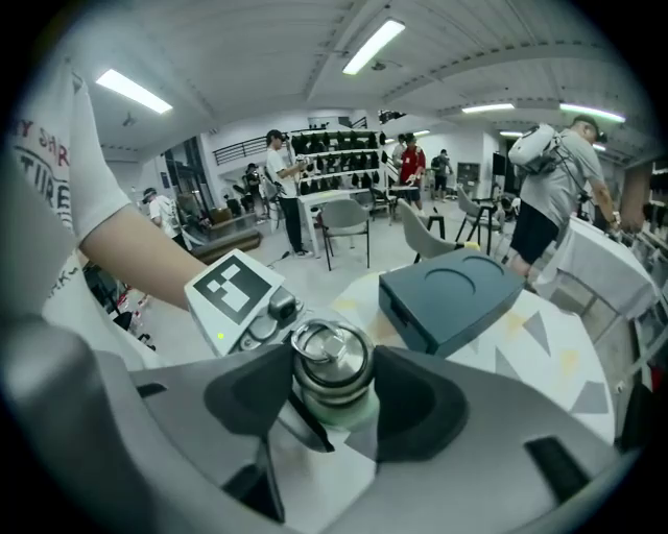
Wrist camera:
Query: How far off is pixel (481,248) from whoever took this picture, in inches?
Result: Approximately 68.0in.
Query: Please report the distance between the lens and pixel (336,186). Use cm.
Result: Estimated at 301.5cm.
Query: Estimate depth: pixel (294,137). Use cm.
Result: 222.4cm.
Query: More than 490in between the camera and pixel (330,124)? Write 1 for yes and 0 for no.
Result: 0
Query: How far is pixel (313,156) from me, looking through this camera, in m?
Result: Approximately 2.579m.
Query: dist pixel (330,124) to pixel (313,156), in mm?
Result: 6588mm or so.
